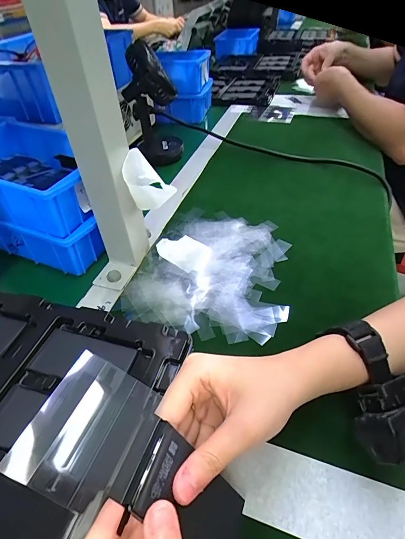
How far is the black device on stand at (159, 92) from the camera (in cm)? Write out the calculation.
Endpoints: (134, 41), (172, 164)
Real size ≈ 22.3 cm
Size in pixels = √((172 − 134)² + (164 − 41)²) = 129 px
Focal length ≈ 330 px
Depth = focal length × real size ÷ size in pixels = 330 × 22.3 ÷ 129 = 57.0 cm
